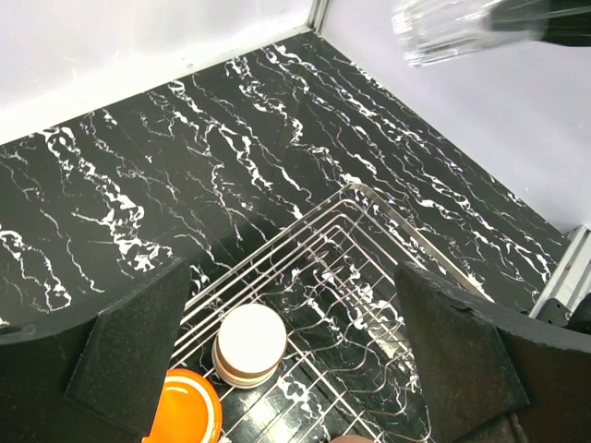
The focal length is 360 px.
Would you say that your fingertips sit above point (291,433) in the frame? yes
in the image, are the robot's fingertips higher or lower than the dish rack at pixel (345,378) higher
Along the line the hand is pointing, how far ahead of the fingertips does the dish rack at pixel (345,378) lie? 6.3 cm
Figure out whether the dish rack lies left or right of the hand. right
